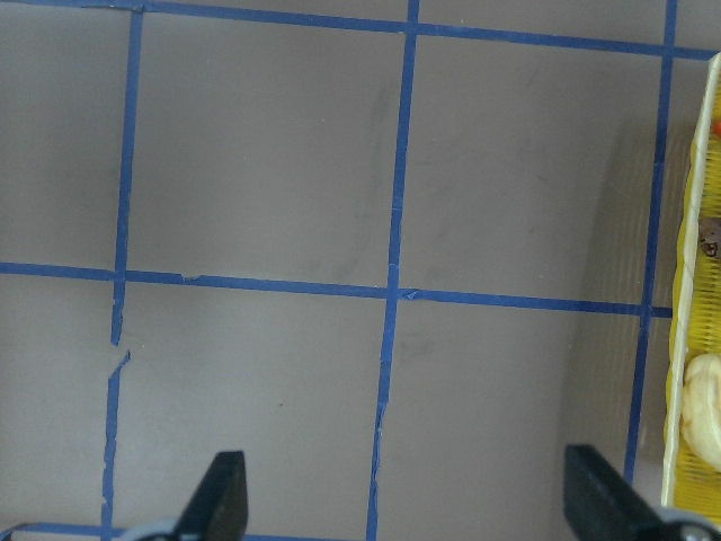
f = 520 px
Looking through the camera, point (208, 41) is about 0.458 metres away.
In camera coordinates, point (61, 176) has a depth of 0.460 metres.
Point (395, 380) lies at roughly 0.477 metres from the camera.
